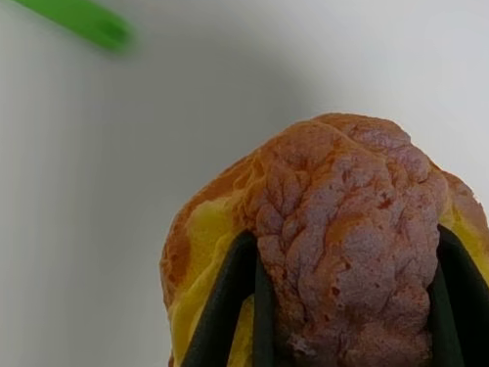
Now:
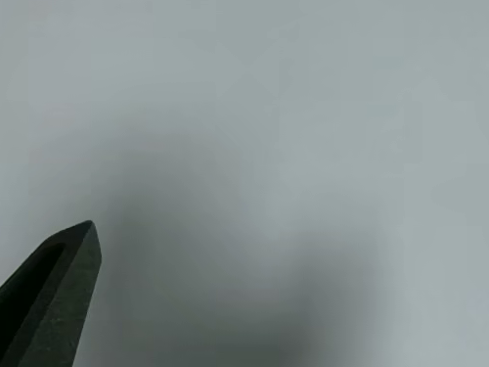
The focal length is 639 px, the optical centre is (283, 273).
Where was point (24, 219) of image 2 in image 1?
out of view
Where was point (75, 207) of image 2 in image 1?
out of view
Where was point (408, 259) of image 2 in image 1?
out of view
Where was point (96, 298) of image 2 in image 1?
out of view
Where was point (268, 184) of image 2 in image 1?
out of view
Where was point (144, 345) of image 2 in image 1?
out of view
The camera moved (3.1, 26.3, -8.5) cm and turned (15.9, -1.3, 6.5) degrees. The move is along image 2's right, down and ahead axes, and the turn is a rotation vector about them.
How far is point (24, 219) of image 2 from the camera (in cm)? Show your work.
Match in image 1: out of view, so can't triangulate
Depth by eye ≈ 29.9 cm
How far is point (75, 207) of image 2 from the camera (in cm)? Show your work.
Match in image 1: out of view, so can't triangulate
Depth by eye ≈ 30.1 cm
